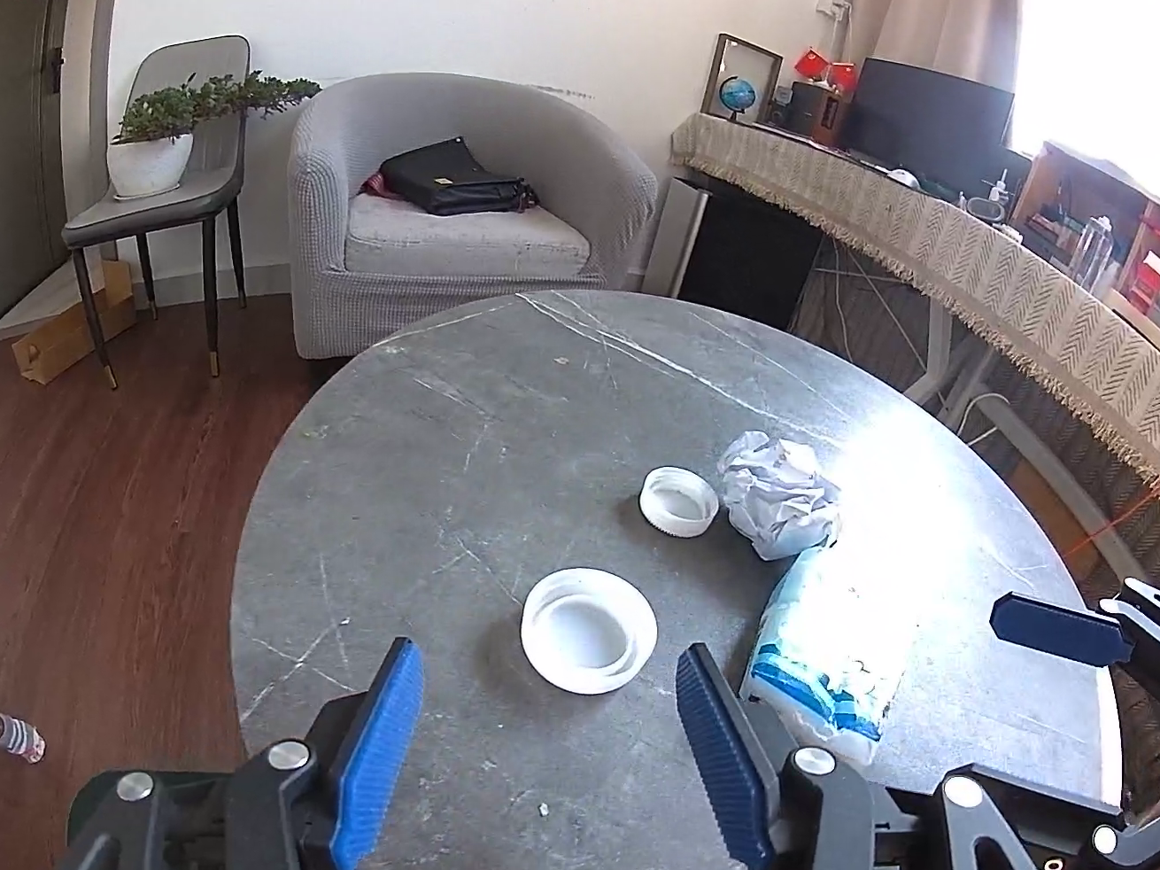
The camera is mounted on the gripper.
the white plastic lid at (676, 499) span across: 31 millimeters
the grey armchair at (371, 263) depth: 867 millimeters
